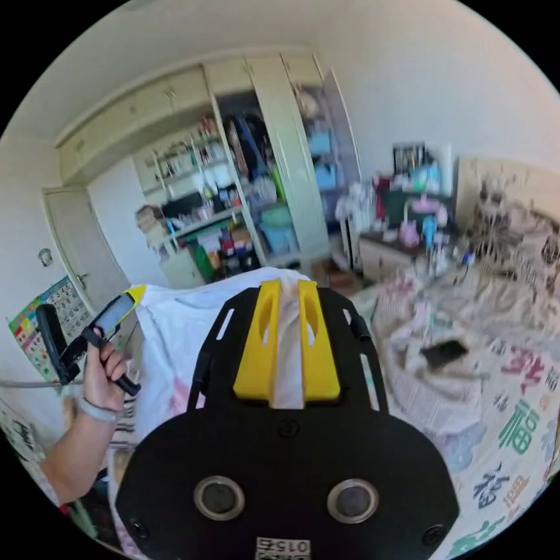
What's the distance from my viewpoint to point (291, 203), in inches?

68.6 inches

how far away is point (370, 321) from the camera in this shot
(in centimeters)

58.5 centimeters

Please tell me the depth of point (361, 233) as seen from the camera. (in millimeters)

1219 millimeters

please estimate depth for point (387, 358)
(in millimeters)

412 millimeters

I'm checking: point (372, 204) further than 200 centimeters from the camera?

no

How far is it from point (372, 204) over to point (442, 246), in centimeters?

61.6 centimeters

